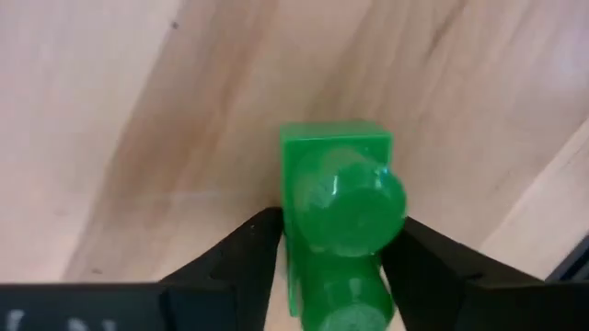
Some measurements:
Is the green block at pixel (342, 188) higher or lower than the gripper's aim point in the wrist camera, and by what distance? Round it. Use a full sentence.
The vertical component of the green block's offset from the gripper axis, in the wrist image, is 3 centimeters up.

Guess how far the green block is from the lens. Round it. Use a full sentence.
In camera coordinates, the green block has a depth of 7 centimeters.

